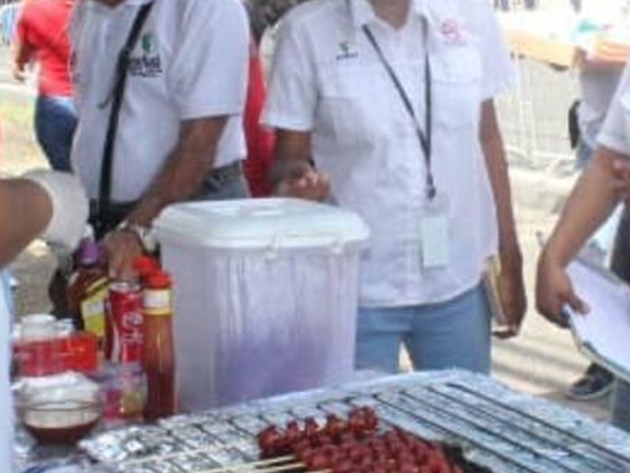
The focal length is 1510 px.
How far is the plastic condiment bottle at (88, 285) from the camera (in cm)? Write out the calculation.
Edges: (93, 236), (90, 335)
Actual size ≈ 22.7 cm
Apparent size = √((93 − 90)² + (335 − 236)²) = 99 px
Depth = focal length × actual size / apparent size = 1510 × 22.7 / 99 = 346.2 cm
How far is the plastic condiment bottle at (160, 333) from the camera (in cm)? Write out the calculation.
Edges: (156, 267), (160, 418)
Actual size ≈ 28.9 cm
Apparent size = √((160 − 156)² + (418 − 267)²) = 151 px
Depth = focal length × actual size / apparent size = 1510 × 28.9 / 151 = 289.0 cm
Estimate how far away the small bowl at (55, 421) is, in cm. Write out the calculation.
Edges: (19, 420), (101, 417)
Actual size ≈ 15.4 cm
Apparent size = √((101 − 19)² + (420 − 417)²) = 82 px
Depth = focal length × actual size / apparent size = 1510 × 15.4 / 82 = 283.6 cm
